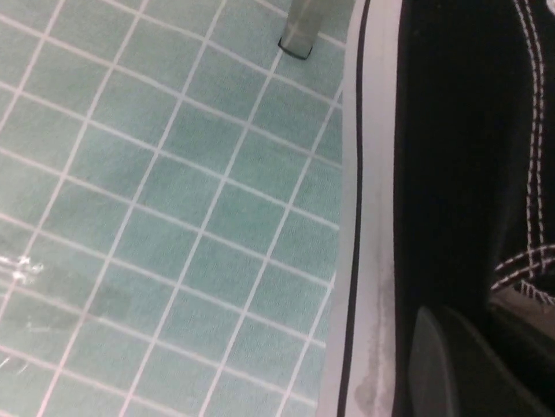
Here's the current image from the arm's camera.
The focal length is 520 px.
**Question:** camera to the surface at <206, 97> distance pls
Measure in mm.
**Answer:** 348

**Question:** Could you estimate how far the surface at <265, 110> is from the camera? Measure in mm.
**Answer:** 352

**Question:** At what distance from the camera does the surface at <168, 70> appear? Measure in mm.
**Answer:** 345

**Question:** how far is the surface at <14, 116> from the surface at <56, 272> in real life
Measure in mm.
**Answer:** 104

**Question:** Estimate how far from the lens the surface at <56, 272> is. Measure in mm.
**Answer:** 332

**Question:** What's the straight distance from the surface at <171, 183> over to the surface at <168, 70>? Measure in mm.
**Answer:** 75

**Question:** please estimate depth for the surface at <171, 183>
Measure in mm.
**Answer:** 342

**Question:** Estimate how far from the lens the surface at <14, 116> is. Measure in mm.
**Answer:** 332

